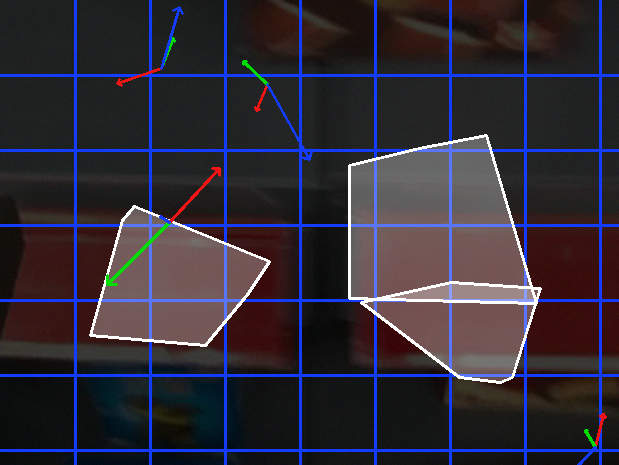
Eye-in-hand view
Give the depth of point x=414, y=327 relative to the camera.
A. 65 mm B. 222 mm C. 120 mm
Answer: B.
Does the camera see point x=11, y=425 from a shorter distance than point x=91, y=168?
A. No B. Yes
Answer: A.
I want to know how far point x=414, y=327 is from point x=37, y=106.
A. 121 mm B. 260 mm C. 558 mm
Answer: A.
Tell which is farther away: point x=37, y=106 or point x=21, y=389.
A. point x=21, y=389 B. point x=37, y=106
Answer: A.
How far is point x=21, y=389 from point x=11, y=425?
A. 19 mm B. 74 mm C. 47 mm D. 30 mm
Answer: D.
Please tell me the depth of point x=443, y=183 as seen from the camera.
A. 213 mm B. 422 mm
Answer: A.
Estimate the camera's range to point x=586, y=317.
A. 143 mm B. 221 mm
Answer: B.
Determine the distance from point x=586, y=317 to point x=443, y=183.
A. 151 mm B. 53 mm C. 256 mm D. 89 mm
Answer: B.
